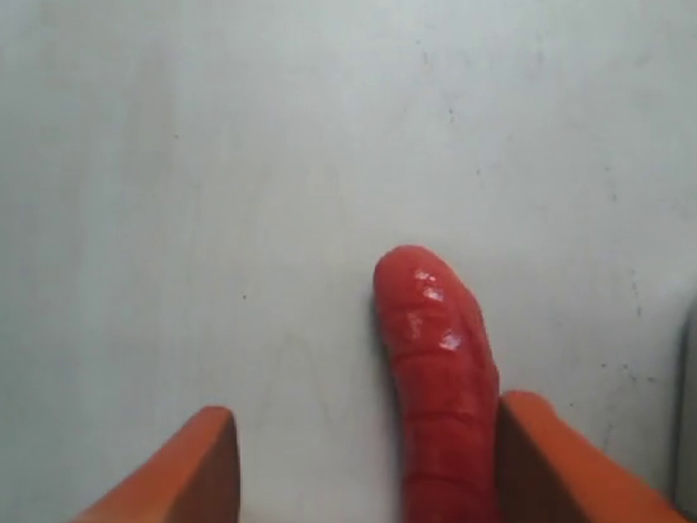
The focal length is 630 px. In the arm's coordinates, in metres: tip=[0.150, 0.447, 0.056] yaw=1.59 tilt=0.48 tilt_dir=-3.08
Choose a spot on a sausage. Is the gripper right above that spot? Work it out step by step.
Sausage: pixel (441, 420)
Spot straight below the gripper: (367, 418)
Gap right in the picture ~ 0.019 m
Gap up in the picture ~ 0.002 m
Picture right, in the arm's axes = (cos(yaw), sin(yaw)) = (cos(1.59), sin(1.59)) = (-0.019, 1.000)
Picture up, in the arm's axes = (-sin(yaw), cos(yaw)) = (-1.000, -0.019)
Move = gap right * picture right + gap up * picture up = 0.019 * (-0.019, 1.000) + 0.002 * (-1.000, -0.019) = (-0.002, 0.019) m
Target = tip + move = (0.150, 0.447) + (-0.002, 0.019) = (0.148, 0.466) m
Length of the move = sqrt((-0.002)**2 + 0.019**2) = 0.019 m
Lined up (within 0.02 m)? 0.019 < 0.02, so yes
